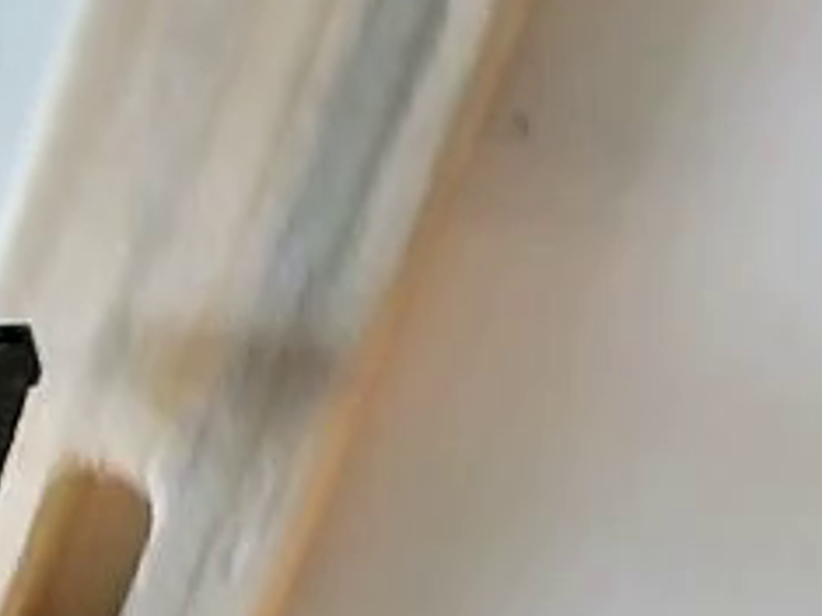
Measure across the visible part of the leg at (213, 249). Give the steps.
Actual size ≈ 3.7 cm
Edges: (23, 186), (385, 307)
Size in the image = √((385 - 23)² + (307 - 186)²) = 382 px
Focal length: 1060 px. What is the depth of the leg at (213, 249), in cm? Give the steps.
Depth = focal length · actual size / size in the image = 1060 · 3.7 / 382 = 10.3 cm
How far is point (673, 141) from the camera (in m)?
0.112
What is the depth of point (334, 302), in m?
0.101
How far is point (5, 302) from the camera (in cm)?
10.5
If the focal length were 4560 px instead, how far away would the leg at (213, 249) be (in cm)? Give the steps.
Depth = focal length · actual size / size in the image = 4560 · 3.7 / 382 = 44.2 cm
